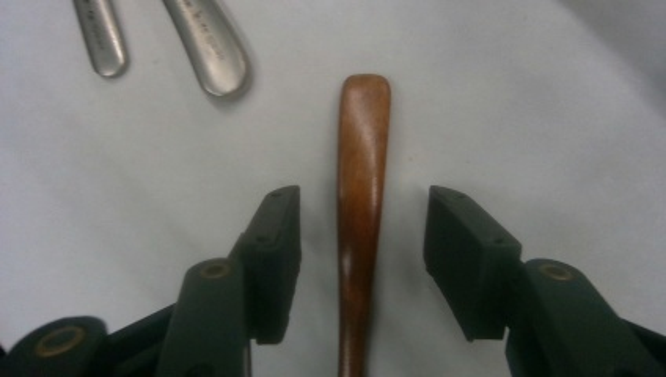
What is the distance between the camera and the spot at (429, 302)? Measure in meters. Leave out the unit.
0.113
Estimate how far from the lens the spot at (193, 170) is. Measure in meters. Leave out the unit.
0.120
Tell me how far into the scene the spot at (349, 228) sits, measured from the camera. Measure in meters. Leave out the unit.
0.109
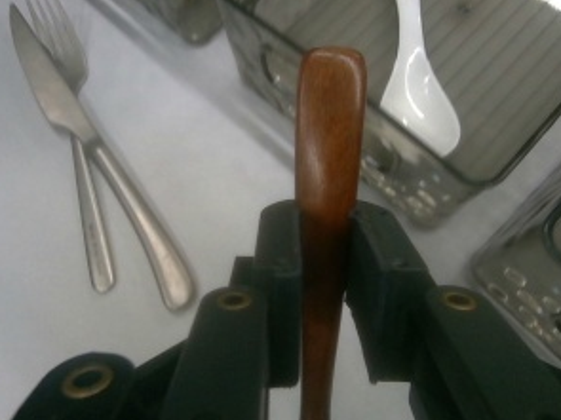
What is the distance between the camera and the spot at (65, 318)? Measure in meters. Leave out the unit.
0.224
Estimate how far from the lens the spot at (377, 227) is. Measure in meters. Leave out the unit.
0.083
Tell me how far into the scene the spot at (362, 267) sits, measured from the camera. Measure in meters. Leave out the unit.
0.081
